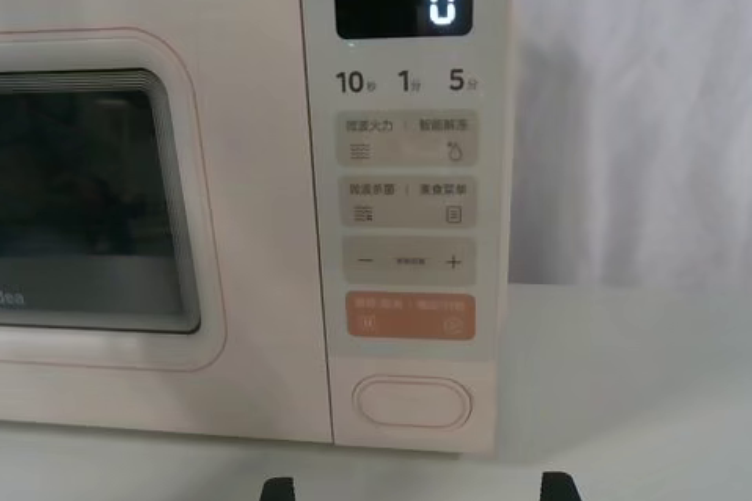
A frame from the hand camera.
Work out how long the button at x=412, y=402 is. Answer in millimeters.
About 58 mm.
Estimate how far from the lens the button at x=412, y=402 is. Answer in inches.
Roughly 11.8 in.
